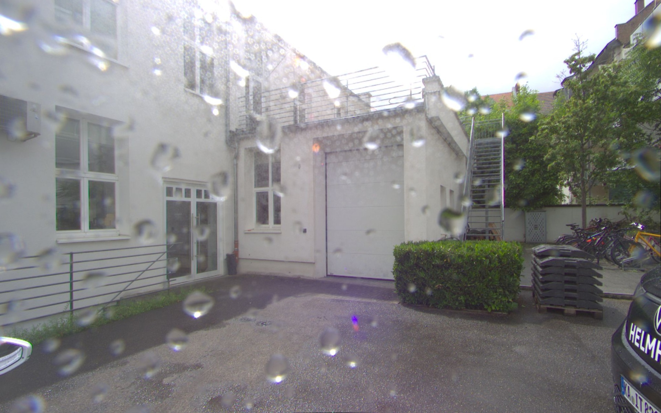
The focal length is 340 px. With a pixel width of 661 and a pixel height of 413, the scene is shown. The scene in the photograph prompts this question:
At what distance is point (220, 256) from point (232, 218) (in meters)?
1.12

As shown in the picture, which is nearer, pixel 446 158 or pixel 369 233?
pixel 369 233

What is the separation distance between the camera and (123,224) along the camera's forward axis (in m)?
7.56

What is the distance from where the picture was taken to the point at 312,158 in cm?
904

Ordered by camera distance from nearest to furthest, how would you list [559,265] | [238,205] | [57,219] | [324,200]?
[559,265] → [57,219] → [324,200] → [238,205]

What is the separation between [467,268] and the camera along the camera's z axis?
17.4 feet

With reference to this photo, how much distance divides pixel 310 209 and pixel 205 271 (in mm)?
3948

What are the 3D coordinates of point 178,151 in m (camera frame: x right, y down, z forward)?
(-3.86, -1.51, 8.59)

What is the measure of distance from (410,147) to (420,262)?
3.09m

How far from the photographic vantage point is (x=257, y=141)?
32.4 ft

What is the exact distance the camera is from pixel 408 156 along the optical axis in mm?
7846

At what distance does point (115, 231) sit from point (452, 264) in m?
7.05

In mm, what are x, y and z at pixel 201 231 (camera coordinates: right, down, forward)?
(-4204, 575, 10948)

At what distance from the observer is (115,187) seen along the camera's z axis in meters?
7.61

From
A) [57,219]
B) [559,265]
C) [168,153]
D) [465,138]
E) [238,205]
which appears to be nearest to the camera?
[559,265]

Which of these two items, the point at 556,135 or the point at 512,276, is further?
the point at 556,135

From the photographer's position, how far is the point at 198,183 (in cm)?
918

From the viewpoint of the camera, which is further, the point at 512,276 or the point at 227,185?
the point at 227,185

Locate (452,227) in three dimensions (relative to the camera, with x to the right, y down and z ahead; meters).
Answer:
(4.24, 0.49, 11.75)

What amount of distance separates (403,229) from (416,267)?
2.95 m

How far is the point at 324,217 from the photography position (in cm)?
951

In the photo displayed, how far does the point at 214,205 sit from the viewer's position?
36.5 ft

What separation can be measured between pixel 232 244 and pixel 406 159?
18.6 ft
